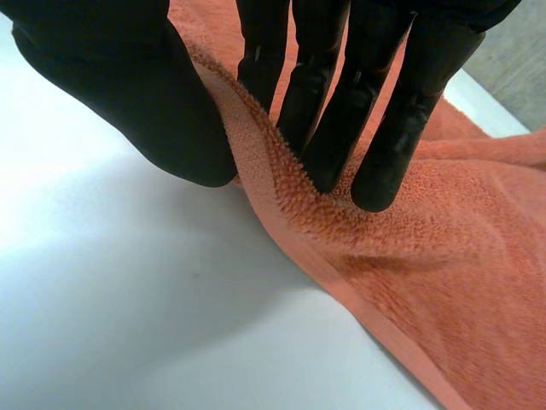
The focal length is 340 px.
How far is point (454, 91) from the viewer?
494mm

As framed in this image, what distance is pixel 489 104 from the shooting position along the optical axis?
53.4cm

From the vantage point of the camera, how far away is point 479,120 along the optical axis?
0.469m

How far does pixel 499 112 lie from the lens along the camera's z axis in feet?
1.749

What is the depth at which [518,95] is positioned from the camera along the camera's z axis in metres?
0.545

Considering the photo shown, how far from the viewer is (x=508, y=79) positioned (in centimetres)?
55.3
